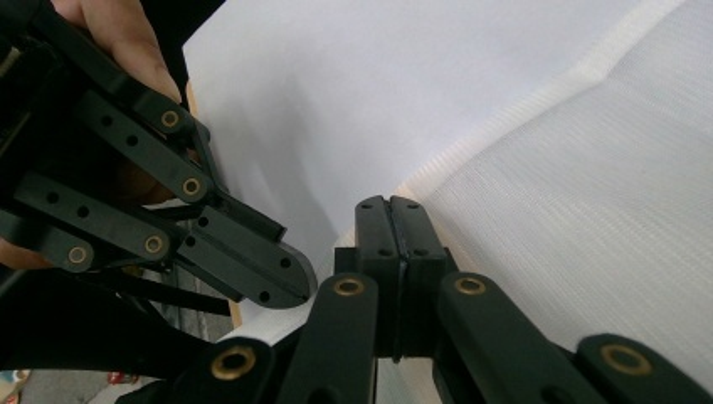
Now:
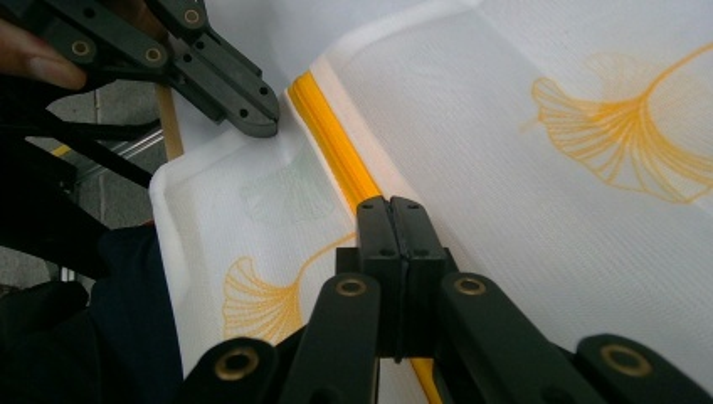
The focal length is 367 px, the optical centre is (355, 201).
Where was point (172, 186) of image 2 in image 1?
hidden
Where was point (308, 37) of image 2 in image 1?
[353, 148]
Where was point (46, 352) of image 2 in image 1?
out of view
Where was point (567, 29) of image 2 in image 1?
out of view
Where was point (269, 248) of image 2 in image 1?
out of view
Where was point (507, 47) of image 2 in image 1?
[646, 135]
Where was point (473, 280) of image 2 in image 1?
on the gripper
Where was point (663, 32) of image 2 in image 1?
out of view
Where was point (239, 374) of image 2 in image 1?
on the gripper
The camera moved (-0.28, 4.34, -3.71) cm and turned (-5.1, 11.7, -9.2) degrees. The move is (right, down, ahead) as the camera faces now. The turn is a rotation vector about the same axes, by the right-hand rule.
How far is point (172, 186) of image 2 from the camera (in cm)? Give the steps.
Match in image 1: hidden, so can't triangulate
Estimated depth: about 15.7 cm
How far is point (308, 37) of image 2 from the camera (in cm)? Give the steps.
Match in image 1: (353, 148)
Lens distortion: small
With the camera's turn undone = (353, 148) rotated by (5.1, -11.7, 9.2) degrees = (288, 107)
Parallax in y = 107 - 37 = 70 px
Pixels from centre = 107 - 201 = -94 px
Depth = (focal length * move down - pixels from centre * move ahead) / parallax = (367 * 4.34 - (-94) * (-3.71)) / 70 = (1592.78 - 348.74) / 70 = 1244.04 / 70 = 17.8 cm
